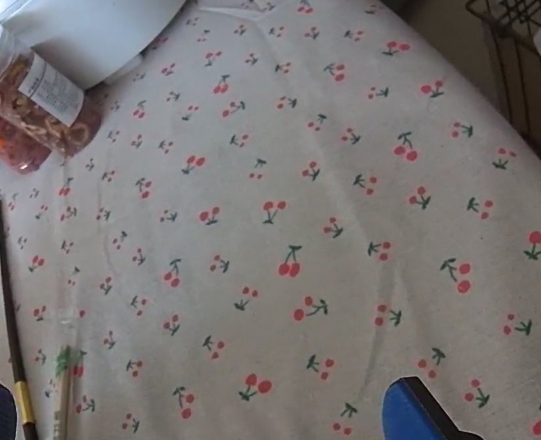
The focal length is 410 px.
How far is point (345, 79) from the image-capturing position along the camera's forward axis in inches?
11.46

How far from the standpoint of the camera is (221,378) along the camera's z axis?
23.7 centimetres

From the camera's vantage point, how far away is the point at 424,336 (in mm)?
201

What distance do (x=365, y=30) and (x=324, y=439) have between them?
24.7cm

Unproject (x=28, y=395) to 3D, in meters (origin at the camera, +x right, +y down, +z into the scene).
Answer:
(-0.162, 0.120, 0.286)

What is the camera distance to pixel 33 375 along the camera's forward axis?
0.29 metres

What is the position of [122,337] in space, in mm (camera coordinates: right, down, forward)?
(-88, 71, 277)

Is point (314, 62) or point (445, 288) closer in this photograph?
point (445, 288)

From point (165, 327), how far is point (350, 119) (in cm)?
16.0

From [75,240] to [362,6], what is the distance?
0.874 ft

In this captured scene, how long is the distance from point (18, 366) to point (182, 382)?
0.14 m

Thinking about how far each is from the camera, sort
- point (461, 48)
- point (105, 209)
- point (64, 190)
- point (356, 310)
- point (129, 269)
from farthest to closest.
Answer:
point (461, 48)
point (64, 190)
point (105, 209)
point (129, 269)
point (356, 310)

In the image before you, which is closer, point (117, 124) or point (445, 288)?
point (445, 288)

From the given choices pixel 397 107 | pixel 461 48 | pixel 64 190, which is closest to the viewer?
pixel 397 107

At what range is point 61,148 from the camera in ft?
1.25

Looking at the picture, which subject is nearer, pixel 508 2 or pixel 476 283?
pixel 476 283

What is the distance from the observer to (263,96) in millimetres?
315

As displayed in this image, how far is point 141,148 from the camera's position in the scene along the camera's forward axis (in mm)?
346

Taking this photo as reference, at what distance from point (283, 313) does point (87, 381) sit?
133mm

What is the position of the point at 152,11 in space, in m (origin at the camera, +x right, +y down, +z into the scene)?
(-0.093, -0.174, 0.368)

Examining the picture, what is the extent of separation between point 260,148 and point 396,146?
0.09m

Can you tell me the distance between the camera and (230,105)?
0.33 m

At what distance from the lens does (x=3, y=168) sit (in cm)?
43.4
